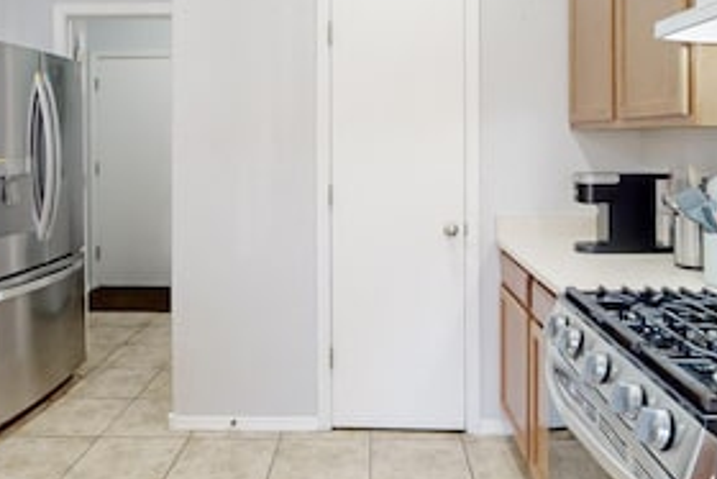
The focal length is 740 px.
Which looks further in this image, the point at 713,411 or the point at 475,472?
the point at 475,472

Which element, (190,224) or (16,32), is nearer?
(190,224)

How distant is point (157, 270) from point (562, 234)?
3.68 metres

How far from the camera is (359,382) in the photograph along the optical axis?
3.55 m

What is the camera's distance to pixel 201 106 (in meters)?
3.25

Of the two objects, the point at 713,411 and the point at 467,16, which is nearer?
the point at 713,411

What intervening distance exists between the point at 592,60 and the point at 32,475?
2772 millimetres

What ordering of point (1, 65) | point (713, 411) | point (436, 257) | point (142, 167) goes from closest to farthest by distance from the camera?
point (713, 411) → point (1, 65) → point (436, 257) → point (142, 167)

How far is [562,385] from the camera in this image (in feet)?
6.61

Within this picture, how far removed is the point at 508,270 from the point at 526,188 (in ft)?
1.39

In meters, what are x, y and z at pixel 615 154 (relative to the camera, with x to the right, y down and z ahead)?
(1.09, -0.40, 3.52)

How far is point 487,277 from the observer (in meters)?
3.53

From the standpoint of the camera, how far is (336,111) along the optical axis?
3.36 m

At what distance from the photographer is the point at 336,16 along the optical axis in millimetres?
3288

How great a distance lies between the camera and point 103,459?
311cm

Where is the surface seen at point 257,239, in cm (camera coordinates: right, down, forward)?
(-47, -1, 338)

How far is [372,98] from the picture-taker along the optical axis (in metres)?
3.37

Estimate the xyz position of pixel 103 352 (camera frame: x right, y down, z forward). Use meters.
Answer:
(-1.61, 0.71, 4.57)

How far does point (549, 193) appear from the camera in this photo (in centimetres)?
352

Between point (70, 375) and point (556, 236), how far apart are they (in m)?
2.53

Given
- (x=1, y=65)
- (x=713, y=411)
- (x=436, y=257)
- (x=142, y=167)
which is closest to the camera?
(x=713, y=411)

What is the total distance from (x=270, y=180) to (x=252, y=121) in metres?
0.28

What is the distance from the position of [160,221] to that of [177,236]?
9.33 ft
